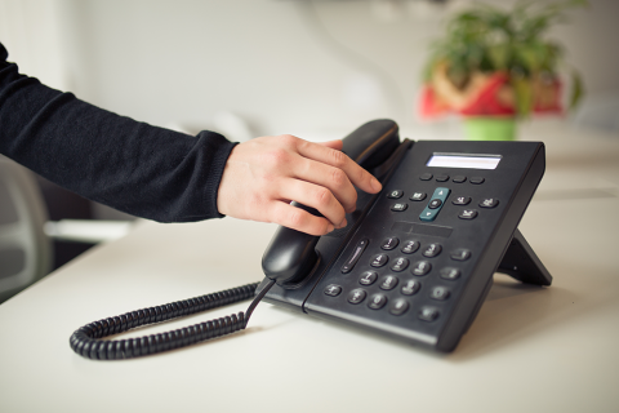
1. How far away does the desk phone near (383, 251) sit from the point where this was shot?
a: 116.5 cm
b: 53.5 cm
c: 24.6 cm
b
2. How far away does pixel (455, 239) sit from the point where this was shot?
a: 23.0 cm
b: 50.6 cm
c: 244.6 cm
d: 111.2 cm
b
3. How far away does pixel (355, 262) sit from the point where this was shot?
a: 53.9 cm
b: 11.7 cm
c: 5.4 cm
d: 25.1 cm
a
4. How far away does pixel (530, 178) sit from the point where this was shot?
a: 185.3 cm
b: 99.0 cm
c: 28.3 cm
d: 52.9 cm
d
